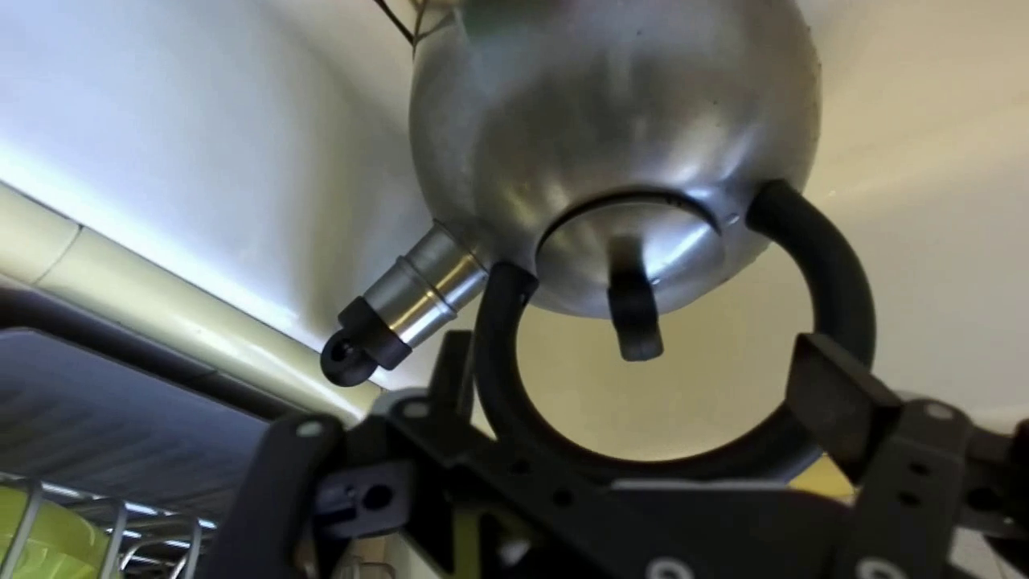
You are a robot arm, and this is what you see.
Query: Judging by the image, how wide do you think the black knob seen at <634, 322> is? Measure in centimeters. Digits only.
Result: 1.7
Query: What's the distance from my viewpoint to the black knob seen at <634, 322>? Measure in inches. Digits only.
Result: 8.6
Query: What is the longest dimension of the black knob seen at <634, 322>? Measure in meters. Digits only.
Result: 0.034
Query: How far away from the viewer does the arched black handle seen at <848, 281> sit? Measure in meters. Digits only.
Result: 0.194
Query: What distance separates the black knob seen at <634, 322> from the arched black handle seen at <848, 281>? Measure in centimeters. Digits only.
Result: 7.1
